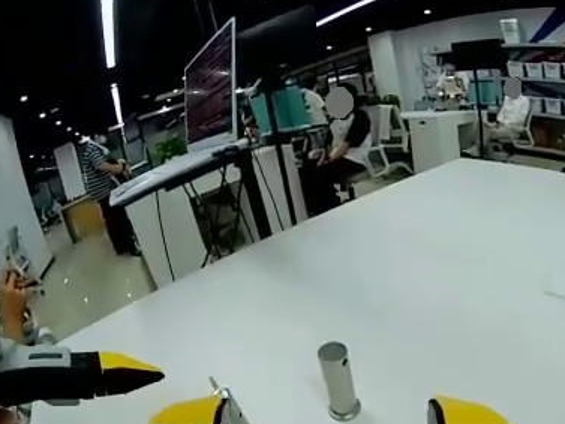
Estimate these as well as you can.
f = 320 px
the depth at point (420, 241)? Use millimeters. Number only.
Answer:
435
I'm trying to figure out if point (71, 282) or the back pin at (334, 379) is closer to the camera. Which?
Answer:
back pin at (334, 379)
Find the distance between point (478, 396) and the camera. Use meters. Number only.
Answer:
0.174
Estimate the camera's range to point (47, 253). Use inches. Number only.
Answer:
139.4
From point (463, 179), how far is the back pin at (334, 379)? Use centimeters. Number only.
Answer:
68.4
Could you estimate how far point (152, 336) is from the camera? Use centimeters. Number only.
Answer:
35.9
